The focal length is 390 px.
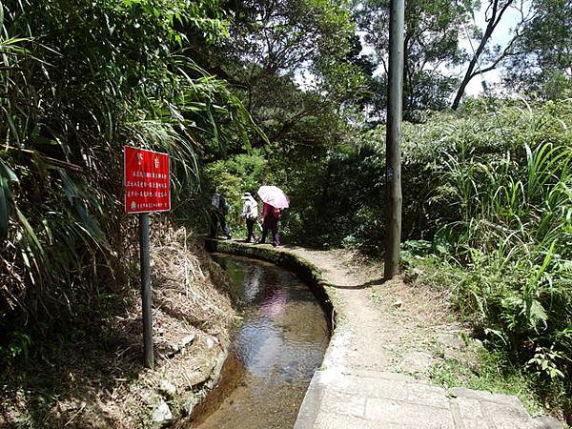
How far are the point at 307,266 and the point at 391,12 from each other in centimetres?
431

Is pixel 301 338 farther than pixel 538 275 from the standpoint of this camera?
Yes

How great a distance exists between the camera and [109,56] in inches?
94.7

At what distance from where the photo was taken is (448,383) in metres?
2.92

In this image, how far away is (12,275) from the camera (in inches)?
88.6

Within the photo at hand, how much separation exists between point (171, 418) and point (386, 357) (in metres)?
1.81

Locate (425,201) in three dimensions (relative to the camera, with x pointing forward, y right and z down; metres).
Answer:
(6.00, 2.16, -0.20)

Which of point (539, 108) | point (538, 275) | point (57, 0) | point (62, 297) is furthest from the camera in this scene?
point (539, 108)

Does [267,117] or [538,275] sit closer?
[538,275]

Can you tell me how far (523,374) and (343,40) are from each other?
6.41 meters

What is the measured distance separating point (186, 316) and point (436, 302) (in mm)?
2709

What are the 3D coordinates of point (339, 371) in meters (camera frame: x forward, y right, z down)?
(3.11, 0.43, 1.25)

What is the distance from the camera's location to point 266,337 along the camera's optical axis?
4.61 m

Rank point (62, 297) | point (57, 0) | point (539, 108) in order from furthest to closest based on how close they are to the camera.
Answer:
1. point (539, 108)
2. point (62, 297)
3. point (57, 0)

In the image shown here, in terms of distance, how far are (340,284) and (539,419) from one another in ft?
11.4

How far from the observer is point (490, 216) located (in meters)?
4.70

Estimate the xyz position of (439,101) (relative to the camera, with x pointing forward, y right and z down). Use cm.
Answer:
(1673, 662, -486)

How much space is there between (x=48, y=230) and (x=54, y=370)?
103 cm

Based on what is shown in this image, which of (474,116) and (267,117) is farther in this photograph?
(267,117)

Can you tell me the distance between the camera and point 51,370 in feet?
8.25

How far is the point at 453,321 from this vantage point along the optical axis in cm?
389

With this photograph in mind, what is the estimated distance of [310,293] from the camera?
6.51 metres

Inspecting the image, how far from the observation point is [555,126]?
487 centimetres
